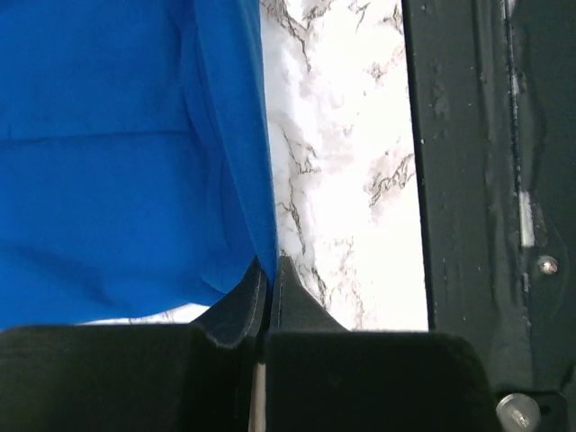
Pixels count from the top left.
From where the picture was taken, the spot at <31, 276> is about 8 in away.
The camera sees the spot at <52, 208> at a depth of 8 in.
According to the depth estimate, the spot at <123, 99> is 8 in from the camera.
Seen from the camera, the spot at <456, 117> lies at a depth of 9 in.
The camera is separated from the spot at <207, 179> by 8 in.
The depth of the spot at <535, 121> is 9 in.
